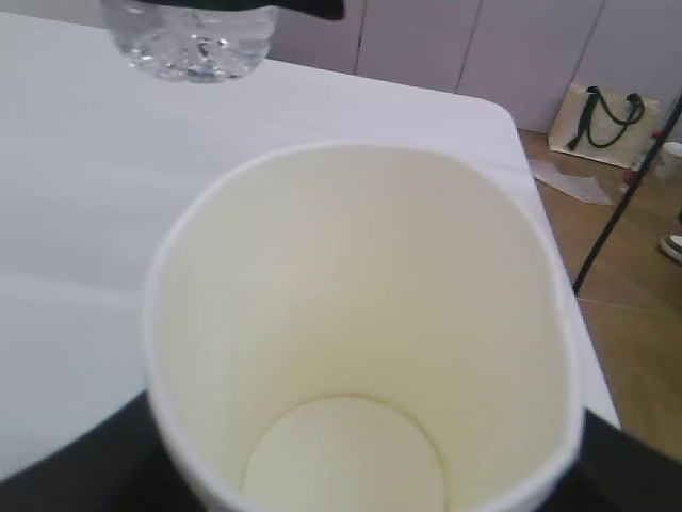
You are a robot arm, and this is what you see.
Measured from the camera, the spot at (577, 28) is 190 cm away.
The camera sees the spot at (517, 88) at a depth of 205 cm.
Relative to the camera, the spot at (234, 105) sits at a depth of 43 cm.
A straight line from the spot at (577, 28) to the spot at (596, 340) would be 119 cm long.
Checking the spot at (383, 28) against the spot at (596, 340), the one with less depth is the spot at (596, 340).
